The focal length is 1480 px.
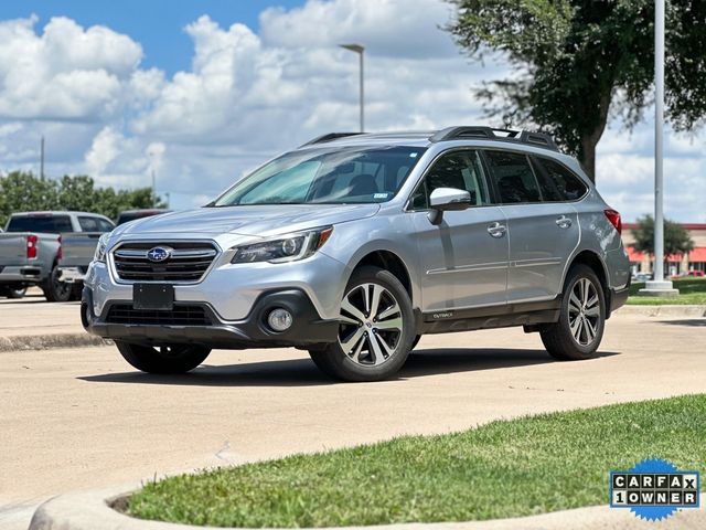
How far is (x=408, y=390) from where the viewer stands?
1023 centimetres

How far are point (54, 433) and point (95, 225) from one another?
77.1ft

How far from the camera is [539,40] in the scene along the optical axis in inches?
1475

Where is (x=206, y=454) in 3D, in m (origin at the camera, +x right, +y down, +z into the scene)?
(-0.71, 0.92, 7.22)

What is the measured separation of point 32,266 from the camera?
28031mm

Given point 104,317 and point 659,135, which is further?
point 659,135

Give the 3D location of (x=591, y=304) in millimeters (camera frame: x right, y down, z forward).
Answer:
(2125, 348, 13141)

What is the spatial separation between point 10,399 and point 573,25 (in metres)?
30.1

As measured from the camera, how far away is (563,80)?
39094 millimetres

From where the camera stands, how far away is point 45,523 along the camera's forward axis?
197 inches

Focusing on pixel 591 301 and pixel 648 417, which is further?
pixel 591 301

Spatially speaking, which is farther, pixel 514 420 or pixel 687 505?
pixel 514 420

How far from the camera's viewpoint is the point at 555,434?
732 centimetres

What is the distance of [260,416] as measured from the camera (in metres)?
8.68

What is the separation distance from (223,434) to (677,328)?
36.4 feet

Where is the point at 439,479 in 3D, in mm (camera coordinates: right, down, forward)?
(343, 849, 5844)

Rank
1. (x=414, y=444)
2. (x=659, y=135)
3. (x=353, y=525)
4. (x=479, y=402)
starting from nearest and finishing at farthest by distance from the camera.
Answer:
(x=353, y=525) → (x=414, y=444) → (x=479, y=402) → (x=659, y=135)

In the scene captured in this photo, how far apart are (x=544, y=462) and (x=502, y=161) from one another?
6367 millimetres

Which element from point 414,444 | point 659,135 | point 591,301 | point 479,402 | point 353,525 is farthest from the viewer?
point 659,135

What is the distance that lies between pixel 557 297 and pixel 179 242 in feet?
12.3

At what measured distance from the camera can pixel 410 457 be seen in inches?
256

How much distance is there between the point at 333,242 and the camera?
10.4m

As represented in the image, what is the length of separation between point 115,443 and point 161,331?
2.81m
